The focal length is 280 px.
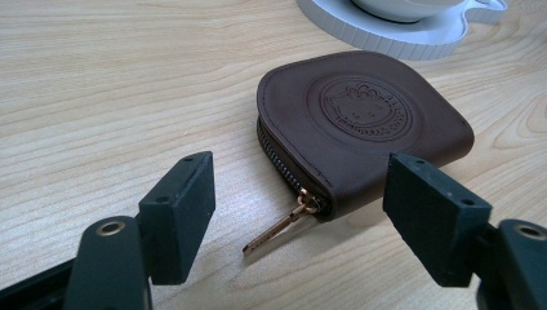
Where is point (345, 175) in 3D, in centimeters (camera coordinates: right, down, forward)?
(3.0, 0.8, 12.0)

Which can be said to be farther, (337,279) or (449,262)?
(337,279)

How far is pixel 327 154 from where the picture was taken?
12.5 centimetres

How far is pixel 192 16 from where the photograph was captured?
0.736ft

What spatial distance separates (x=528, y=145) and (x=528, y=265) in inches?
7.62

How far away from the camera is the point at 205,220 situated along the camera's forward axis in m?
0.090

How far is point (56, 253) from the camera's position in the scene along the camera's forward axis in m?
0.104

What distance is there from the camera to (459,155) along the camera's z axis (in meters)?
0.151

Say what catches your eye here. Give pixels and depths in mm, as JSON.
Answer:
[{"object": "brown zip pouch", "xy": [360, 127], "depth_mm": 138}]

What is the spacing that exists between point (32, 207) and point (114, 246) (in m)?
0.085

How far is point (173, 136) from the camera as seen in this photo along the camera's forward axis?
147mm

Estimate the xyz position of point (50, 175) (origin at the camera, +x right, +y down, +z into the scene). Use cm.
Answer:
(-9.9, 0.9, 12.3)

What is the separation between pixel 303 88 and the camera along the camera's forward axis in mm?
149

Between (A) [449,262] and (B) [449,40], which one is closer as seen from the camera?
(A) [449,262]

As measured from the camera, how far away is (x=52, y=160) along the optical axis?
0.127 m

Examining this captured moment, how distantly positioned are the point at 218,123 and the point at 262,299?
93 mm

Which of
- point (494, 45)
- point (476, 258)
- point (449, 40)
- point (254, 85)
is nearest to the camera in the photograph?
point (476, 258)
